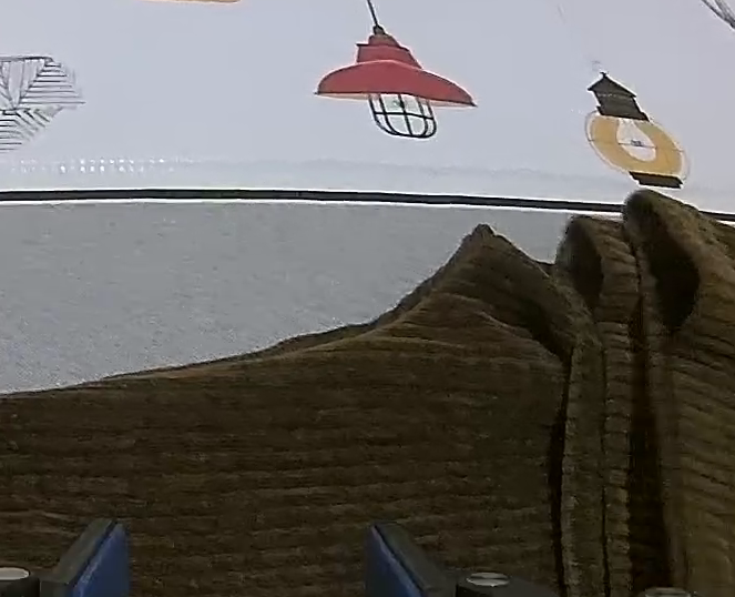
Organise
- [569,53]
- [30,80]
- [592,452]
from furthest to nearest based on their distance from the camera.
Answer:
1. [569,53]
2. [30,80]
3. [592,452]

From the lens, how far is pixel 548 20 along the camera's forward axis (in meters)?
0.472

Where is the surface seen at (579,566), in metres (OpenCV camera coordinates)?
(0.077, 0.093, 0.276)

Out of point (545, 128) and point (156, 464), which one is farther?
point (545, 128)

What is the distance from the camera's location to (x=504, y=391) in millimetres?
292

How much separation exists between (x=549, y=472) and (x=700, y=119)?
280 millimetres

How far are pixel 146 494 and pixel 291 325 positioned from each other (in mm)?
99

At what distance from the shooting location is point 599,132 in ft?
1.405

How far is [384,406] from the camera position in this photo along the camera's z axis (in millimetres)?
278

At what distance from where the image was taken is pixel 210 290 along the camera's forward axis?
0.310 m

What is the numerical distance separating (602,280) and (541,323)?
0.029 meters

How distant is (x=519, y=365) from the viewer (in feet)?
0.969

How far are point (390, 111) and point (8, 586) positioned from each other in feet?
1.077

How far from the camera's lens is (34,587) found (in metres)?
0.097

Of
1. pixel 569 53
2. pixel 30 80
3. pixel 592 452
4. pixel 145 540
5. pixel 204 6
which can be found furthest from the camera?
pixel 569 53

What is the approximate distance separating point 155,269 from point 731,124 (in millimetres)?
365

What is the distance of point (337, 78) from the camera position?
15.42 inches

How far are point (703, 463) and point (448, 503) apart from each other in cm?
9.7

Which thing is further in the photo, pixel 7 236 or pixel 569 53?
pixel 569 53

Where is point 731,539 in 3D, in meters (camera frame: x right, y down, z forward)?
(0.136, 0.085, 0.273)

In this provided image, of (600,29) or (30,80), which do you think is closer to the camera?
(30,80)

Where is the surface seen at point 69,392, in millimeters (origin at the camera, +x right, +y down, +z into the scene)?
(-89, 28, 235)

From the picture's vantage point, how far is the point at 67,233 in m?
0.305
